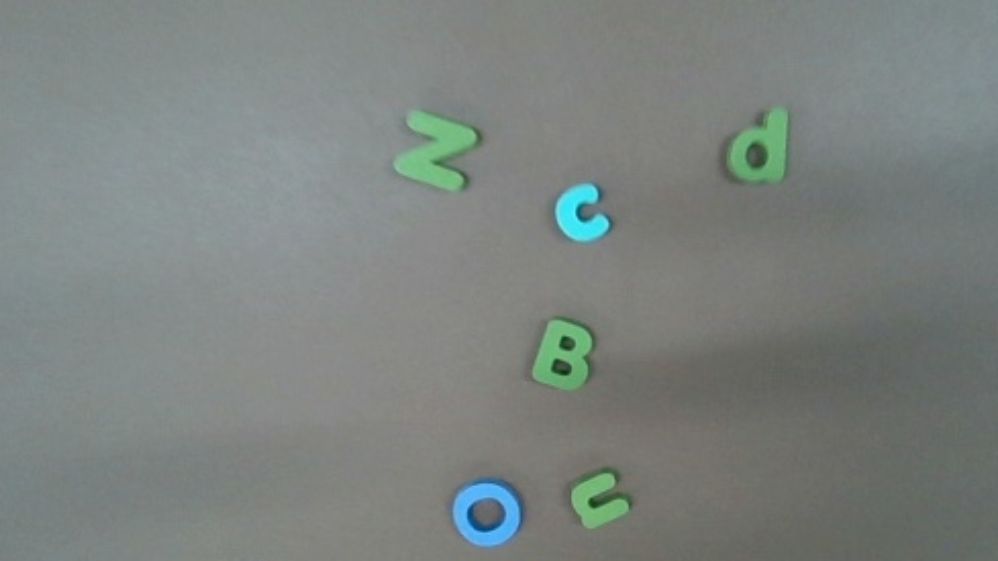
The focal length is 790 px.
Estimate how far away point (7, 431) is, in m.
0.386
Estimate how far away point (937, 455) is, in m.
0.382
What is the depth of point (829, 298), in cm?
37.0
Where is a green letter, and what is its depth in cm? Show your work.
Pixel: (568, 343)
Edge pixels: (555, 387), (575, 325)
Size in pixels = √((575 - 555)² + (387 - 325)²) = 65 px
Physical size ≈ 3.1 cm
Depth = focal length · physical size / size in pixels = 790 · 3.1 / 65 = 37.7 cm
